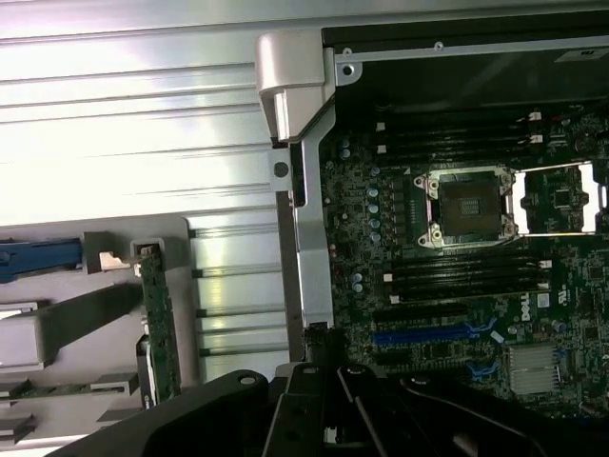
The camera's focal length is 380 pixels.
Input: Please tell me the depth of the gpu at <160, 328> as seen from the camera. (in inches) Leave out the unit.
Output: 12.2
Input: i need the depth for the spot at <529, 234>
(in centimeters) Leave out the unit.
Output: 34.6
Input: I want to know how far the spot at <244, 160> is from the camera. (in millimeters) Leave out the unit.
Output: 366
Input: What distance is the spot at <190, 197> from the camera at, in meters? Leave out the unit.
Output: 0.368
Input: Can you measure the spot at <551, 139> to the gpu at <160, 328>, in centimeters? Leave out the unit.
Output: 39.6
